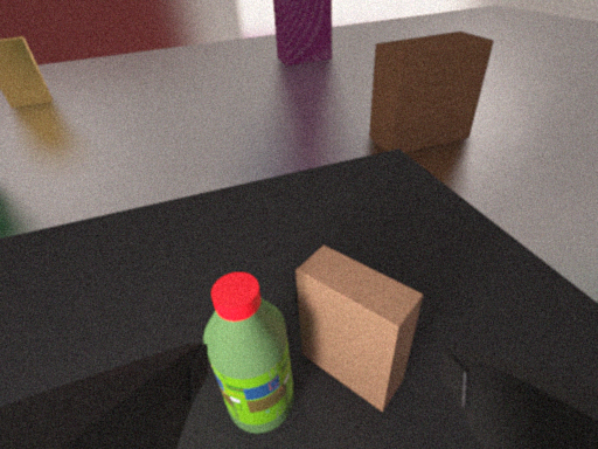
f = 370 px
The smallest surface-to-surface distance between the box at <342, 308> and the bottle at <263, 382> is 0.03 metres.
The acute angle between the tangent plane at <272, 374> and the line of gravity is 0 degrees.
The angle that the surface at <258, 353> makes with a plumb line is 29 degrees.
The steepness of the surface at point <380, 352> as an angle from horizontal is 90 degrees.
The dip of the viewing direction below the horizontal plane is 38 degrees.
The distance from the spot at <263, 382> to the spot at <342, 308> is 0.08 metres.
